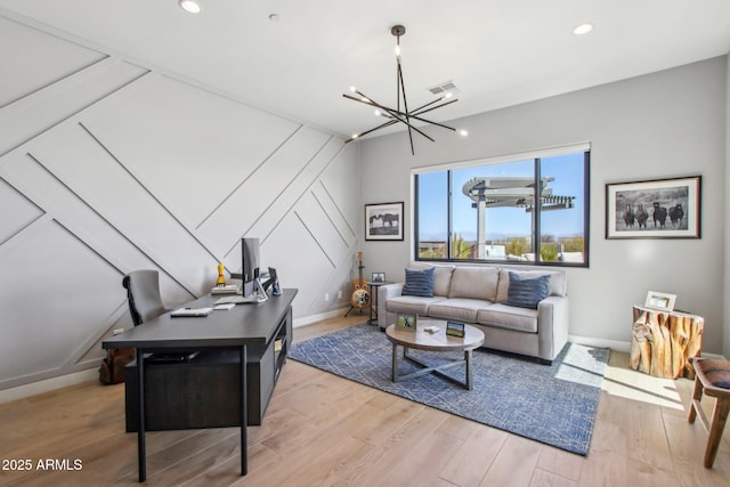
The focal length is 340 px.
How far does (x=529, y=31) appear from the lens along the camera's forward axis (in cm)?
290

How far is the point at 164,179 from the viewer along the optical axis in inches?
140

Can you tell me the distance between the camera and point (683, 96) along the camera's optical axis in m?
3.47

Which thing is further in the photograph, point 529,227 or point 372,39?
point 529,227

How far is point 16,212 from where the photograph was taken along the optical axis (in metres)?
2.69

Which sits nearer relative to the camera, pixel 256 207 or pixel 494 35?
pixel 494 35

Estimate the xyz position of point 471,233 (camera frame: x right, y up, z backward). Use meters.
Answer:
(1.58, 0.15, -5.06)

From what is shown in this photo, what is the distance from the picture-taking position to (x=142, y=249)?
3363mm

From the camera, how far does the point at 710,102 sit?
335 cm

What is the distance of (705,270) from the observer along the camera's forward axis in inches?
133

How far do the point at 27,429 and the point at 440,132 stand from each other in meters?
5.32

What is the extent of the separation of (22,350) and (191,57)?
2.93 m

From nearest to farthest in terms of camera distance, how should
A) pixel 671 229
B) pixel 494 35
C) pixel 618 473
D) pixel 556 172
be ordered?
pixel 618 473 < pixel 494 35 < pixel 671 229 < pixel 556 172

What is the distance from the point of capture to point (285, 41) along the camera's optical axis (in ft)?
10.0

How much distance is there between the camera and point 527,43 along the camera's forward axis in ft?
10.1

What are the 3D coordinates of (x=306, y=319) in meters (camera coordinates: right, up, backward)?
(-0.88, -1.14, -5.09)

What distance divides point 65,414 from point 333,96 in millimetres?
3957

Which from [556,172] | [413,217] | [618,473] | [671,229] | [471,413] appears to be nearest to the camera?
[618,473]

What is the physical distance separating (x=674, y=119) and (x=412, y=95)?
2.74m

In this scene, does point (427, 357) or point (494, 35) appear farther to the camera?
point (427, 357)

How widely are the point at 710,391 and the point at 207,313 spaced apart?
9.80ft

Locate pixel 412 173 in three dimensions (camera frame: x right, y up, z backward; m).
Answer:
(0.76, 1.12, -5.50)

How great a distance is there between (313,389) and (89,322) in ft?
6.92
